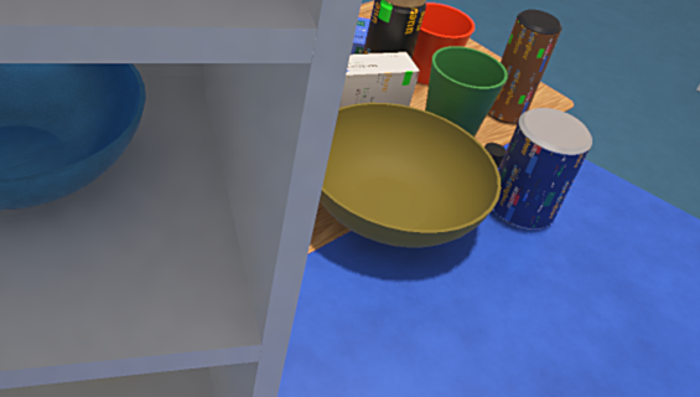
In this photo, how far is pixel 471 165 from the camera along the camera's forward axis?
2.636 feet

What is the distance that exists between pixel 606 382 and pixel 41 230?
1.621ft

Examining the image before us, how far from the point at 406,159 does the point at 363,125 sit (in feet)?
0.20

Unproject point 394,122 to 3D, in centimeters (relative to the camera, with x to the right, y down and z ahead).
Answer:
(4.9, -8.4, 83.2)

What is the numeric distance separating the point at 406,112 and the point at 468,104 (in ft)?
0.22

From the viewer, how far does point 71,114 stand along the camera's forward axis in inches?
18.91

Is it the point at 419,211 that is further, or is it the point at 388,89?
the point at 388,89

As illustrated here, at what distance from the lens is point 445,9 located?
985 mm

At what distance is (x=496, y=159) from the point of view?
34.02 inches

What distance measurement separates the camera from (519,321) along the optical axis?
0.71 m

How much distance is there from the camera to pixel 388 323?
2.215 feet

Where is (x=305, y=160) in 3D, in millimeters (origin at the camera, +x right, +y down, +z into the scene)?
(-18, -16, 307)

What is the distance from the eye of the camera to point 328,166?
791mm

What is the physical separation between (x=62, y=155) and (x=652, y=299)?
22.80 inches

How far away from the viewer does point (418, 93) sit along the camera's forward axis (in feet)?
3.16
